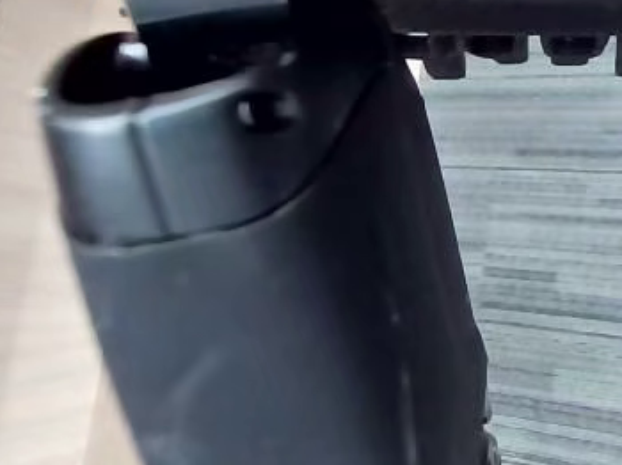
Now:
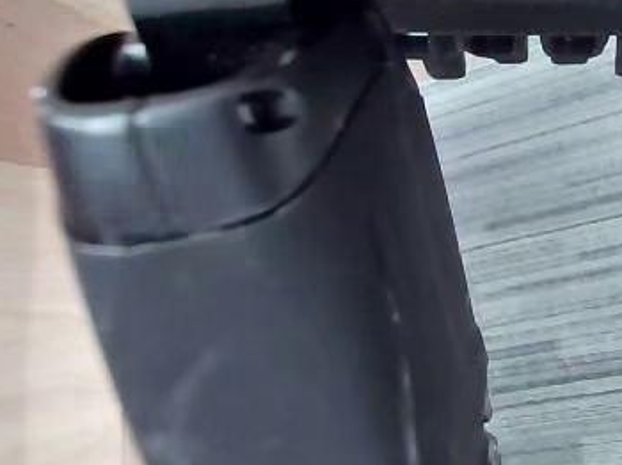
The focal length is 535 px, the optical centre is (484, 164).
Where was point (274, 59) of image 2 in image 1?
on the gripper
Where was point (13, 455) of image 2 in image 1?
[21, 245]
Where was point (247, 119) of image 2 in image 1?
on the gripper
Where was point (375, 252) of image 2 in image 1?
on the gripper
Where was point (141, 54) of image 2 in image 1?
on the gripper
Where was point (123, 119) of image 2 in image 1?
on the gripper
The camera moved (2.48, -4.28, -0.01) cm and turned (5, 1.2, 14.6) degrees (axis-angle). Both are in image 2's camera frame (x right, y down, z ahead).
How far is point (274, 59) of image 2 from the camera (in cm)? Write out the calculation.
Match in image 1: it moves with the camera, so can't triangulate
Estimated depth ~ 5.0 cm
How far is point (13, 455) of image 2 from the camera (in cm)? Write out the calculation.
Match in image 1: (21, 245)
Lens distortion: too large to triangulate
Estimated depth ~ 53.9 cm
